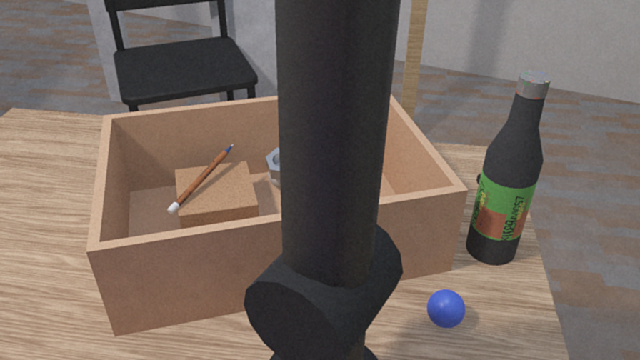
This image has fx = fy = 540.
> dist the ball at [446, 308] to the box at [216, 195], in mm? No need to be exact.
307 mm
> Which sits in front relative to the camera, the bottle at [509, 176] or the spot at pixel [206, 136]?
the bottle at [509, 176]
> So how far away from us is the pen at [198, 181] in this picture, in mm? No need to be exact.
672 mm
> Camera-to-spot at pixel [176, 333] range, in mm? No need to be exact.
560 mm
> In this photo, does the ball at [446, 308] lie less than 400 mm from the point the shot was taken from? Answer yes or no.
no
> Between the box at [216, 195] and the spot at pixel [410, 59], which is at greater depth?
the spot at pixel [410, 59]
